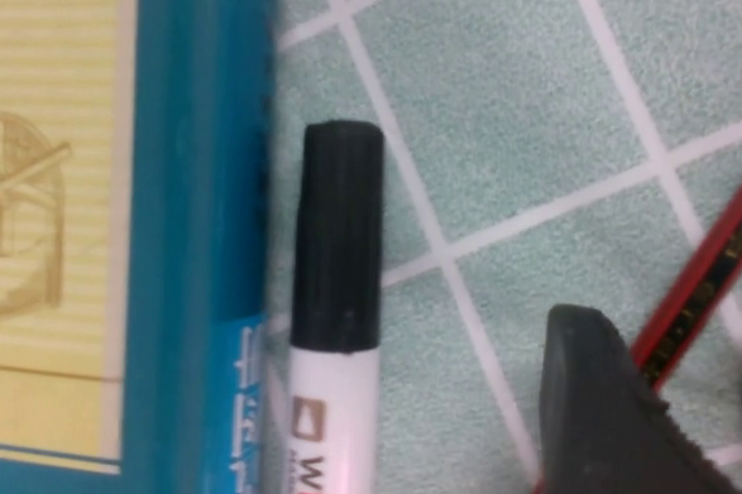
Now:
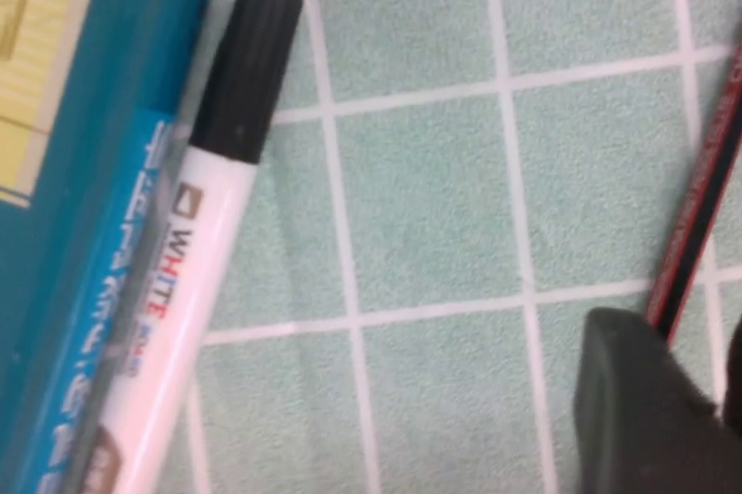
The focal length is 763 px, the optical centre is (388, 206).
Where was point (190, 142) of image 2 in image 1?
[289, 343]
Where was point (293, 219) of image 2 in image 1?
[437, 398]
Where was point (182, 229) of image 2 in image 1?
[311, 456]
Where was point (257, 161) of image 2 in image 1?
[377, 342]
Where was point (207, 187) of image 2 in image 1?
[328, 396]
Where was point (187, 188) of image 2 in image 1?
[304, 403]
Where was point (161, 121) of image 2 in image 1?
[246, 328]
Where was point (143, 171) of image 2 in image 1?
[240, 392]
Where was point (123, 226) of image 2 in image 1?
[232, 466]
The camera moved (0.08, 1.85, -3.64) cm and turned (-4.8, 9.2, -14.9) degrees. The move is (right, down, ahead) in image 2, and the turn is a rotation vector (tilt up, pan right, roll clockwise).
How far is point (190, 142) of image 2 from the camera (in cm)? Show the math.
Same point in image 1: (289, 343)
Lens distortion: small
With the camera's turn undone = (289, 343) rotated by (4.8, -9.2, 14.9) degrees = (139, 235)
Disparity in y = 235 − 142 = 93 px
Pixels from centre = 235 − 206 = 29 px
Depth = (focal length × move down − pixels from centre × move ahead) ÷ disparity = (763 × 1.85 − 29 × (-3.64)) ÷ 93 = (1411.55 − (-105.56)) ÷ 93 = 1517.11 ÷ 93 = 16.3 cm
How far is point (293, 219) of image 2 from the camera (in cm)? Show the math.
Same point in image 1: (437, 398)
Lens distortion: small
With the camera's turn undone = (437, 398) rotated by (4.8, -9.2, 14.9) degrees = (273, 323)
Disparity in y = 323 − 219 = 104 px
Pixels from centre = 323 − 206 = 117 px
Depth = (focal length × move down − pixels from centre × move ahead) ÷ disparity = (763 × 1.85 − 117 × (-3.64)) ÷ 104 = (1411.55 − (-425.88)) ÷ 104 = 1837.43 ÷ 104 = 17.7 cm
